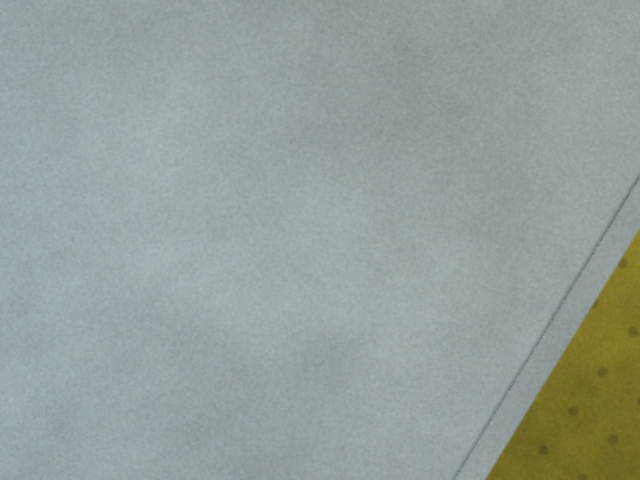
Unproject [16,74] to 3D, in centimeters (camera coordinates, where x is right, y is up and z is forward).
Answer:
(-7.0, 3.8, 23.3)

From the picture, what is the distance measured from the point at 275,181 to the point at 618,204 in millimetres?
80

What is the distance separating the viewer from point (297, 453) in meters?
0.24

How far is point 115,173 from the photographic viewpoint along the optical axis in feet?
0.77

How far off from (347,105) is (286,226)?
0.103ft

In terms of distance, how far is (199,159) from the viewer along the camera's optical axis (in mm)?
234

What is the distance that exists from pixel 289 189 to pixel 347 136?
18 millimetres

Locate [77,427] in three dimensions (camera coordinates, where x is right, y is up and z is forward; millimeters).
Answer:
(-57, -44, 238)

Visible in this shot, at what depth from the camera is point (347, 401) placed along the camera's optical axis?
238 mm

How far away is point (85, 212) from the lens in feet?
0.77

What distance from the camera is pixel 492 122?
23.4 cm

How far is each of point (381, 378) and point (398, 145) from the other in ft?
0.18

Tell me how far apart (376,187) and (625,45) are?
0.07 m

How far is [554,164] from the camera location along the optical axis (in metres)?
0.23

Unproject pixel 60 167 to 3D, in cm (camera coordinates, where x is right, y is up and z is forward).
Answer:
(-6.0, 1.7, 23.5)

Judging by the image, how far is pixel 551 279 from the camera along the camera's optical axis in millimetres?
236

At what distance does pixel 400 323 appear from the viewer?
9.31 inches

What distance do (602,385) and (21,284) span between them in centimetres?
66.2
